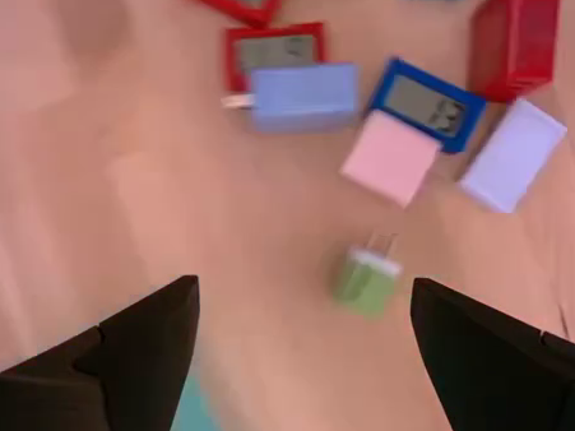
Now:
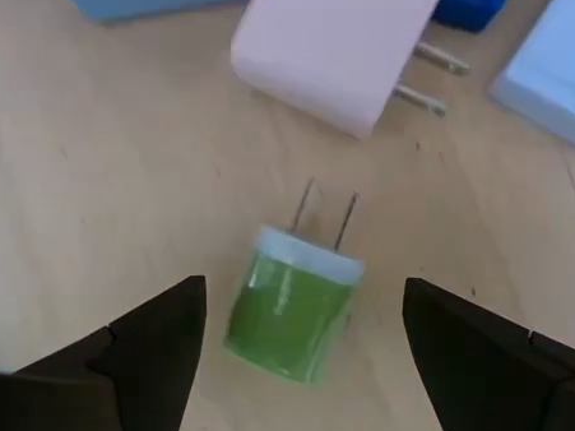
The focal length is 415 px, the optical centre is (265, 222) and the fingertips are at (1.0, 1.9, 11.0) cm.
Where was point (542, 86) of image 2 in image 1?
[478, 187]
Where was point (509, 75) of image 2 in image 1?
[464, 182]
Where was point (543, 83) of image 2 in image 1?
[478, 187]
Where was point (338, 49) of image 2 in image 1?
[393, 171]
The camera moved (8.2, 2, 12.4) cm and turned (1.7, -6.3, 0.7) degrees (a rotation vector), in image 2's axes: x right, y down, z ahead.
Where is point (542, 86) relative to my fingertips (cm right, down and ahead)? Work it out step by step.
Same point in image 1: (478, 187)
Lens distortion: small
With the camera's turn undone = (478, 187) rotated by (-1.7, 6.3, -0.7) degrees = (538, 194)
Shift in y = 194 - 86 = 108 px
Pixels from centre = 194 - 222 = -28 px
Depth = (focal length · move down - pixels from centre · move ahead) / shift = (415 · 2 - (-28) · 12.4) / 108 = (830 - (-347.2)) / 108 = 1177.2 / 108 = 10.9 cm
Right of the camera = (x - centre x) · depth / focal length = (542 - 265) · 10.9 / 415 = 7.3 cm
Down from the camera = (y - centre y) · depth / focal length = (86 - 222) · 10.9 / 415 = -3.6 cm
From the fingertips = (right, down, depth) - fingertips = (7.3, -3.6, 10.9) - (1.0, 1.9, 11.0) = (6.3, -5.5, -0.1) cm
If I closed now, would that point be between the fingertips? no
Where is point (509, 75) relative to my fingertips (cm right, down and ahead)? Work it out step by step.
Same point in image 1: (464, 182)
Lens distortion: small
With the camera's turn undone = (464, 182) rotated by (-1.7, 6.3, -0.7) degrees = (522, 189)
Shift in y = 189 - 75 = 114 px
Pixels from centre = 189 - 222 = -33 px
Depth = (focal length · move down - pixels from centre · move ahead) / shift = (415 · 2 - (-33) · 12.4) / 114 = (830 - (-409.2)) / 114 = 1239.2 / 114 = 10.9 cm
Right of the camera = (x - centre x) · depth / focal length = (509 - 265) · 10.9 / 415 = 6.4 cm
Down from the camera = (y - centre y) · depth / focal length = (75 - 222) · 10.9 / 415 = -3.9 cm
From the fingertips = (right, down, depth) - fingertips = (6.4, -3.9, 10.9) - (1.0, 1.9, 11.0) = (5.4, -5.8, -0.1) cm
If I closed now, would that point be between the fingertips? no
